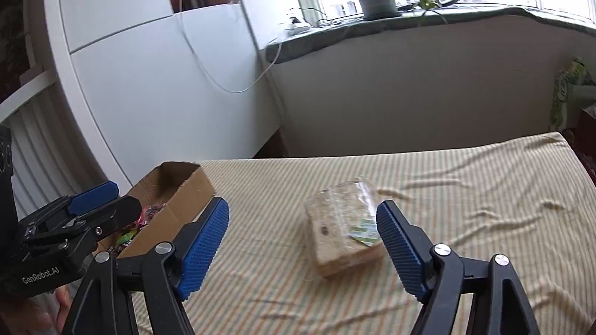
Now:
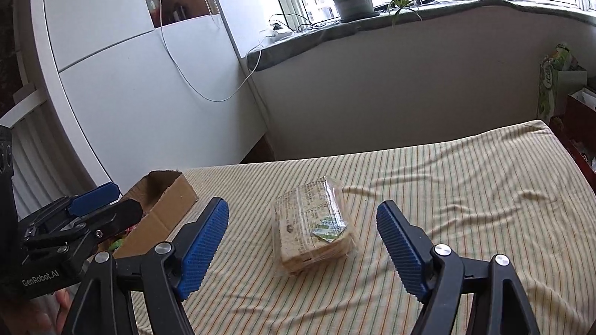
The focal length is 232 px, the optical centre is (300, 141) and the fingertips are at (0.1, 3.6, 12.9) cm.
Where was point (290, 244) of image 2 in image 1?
[327, 247]
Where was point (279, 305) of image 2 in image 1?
[313, 310]
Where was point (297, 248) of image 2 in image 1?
[335, 251]
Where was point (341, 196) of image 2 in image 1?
[375, 198]
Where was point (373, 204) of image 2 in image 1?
[405, 206]
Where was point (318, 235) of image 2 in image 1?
[356, 238]
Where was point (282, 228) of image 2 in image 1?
[317, 230]
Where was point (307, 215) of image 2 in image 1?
[344, 216]
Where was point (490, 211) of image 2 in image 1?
[515, 218]
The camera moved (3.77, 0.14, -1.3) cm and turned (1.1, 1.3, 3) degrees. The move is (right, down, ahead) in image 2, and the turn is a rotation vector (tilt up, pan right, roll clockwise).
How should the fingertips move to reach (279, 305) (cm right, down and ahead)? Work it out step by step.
Same point in image 1: (313, 310)
Lens distortion: too large to triangulate
Estimated depth: about 18.8 cm
Right of the camera: about -2.1 cm
Down from the camera: about 16.3 cm
Offset = (right, down, depth) - fingertips = (-2.1, 16.3, 18.8) - (0.1, 3.6, 12.9) = (-2.2, 12.7, 5.9) cm
Between the fingers? no
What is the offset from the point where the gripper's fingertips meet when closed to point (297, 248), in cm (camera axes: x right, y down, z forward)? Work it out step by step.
Same point in image 1: (335, 251)
Lens distortion: too large to triangulate
Estimated depth: about 21.4 cm
Right of the camera: about -0.3 cm
Down from the camera: about 10.7 cm
Offset = (right, down, depth) - fingertips = (-0.3, 10.7, 21.4) - (0.1, 3.6, 12.9) = (-0.4, 7.1, 8.5) cm
Between the fingers? no
